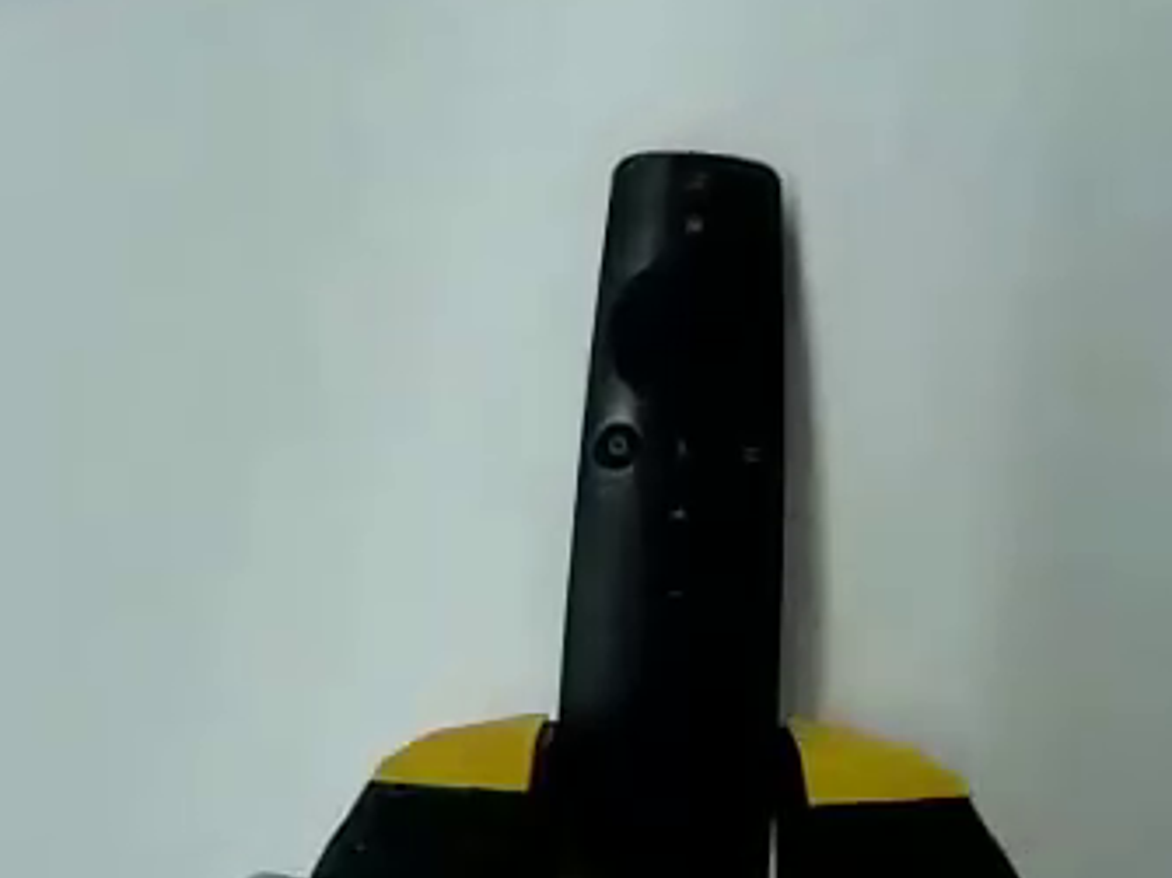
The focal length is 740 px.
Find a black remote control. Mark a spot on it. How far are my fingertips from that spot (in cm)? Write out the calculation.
Where the fingertips would meet: pixel (652, 624), depth ≈ 12.4 cm
Black remote control: pixel (669, 711), depth ≈ 10.6 cm
Forward = object depth - fingertip depth = 10.6 - 12.4 = -1.8 cm
Right of the fingertips ≈ 0.3 cm
Down from the fingertips ≈ 0.8 cm
Total distance = √(forward² + right² + down²) = √((-1.8)² + 0.3² + 0.8²) = 2.0 cm
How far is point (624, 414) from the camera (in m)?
0.124
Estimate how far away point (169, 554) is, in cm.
16.7
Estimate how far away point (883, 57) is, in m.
0.176
